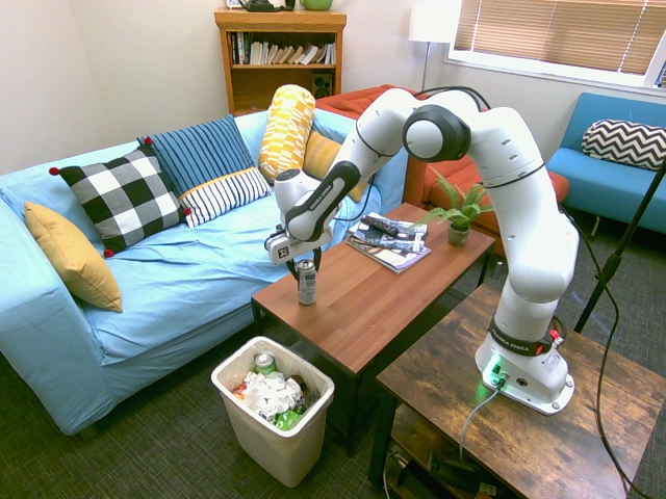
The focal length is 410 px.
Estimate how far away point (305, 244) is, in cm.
119.1
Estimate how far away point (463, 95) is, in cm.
77.8
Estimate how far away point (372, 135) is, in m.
0.845
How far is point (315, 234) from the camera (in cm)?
98.8
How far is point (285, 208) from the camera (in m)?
1.081
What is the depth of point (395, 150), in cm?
86.5
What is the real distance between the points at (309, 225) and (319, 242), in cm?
24.5
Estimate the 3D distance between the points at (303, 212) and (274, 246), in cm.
21.1
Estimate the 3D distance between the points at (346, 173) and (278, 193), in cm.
25.0
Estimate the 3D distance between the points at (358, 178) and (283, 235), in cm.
34.5
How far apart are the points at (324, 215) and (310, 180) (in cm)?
14.9
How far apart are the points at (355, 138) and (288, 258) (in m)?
0.439
